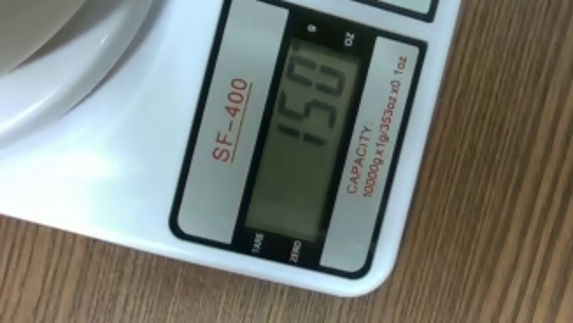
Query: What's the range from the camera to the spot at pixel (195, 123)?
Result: about 15.4 cm
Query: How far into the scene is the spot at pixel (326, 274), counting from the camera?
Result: about 15.4 cm
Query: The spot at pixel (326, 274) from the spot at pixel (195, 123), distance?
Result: about 5.3 cm
